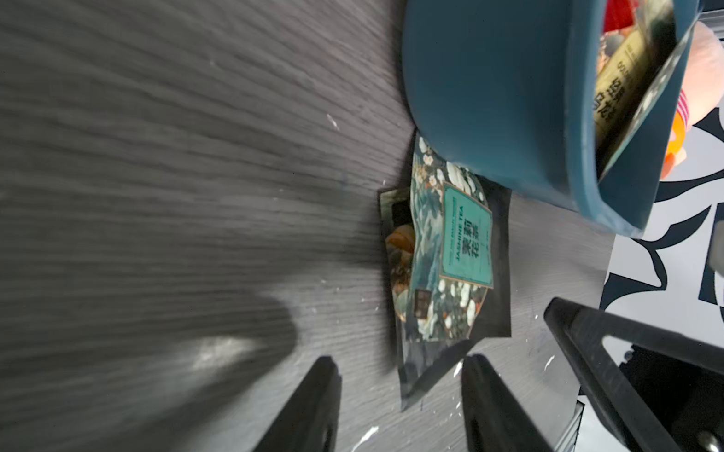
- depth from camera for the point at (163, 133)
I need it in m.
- Around 0.07 meters
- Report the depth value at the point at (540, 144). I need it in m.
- Around 0.07 meters
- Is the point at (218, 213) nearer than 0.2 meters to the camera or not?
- Yes
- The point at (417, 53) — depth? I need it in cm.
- Around 10 centimeters
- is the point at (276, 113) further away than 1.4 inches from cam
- Yes
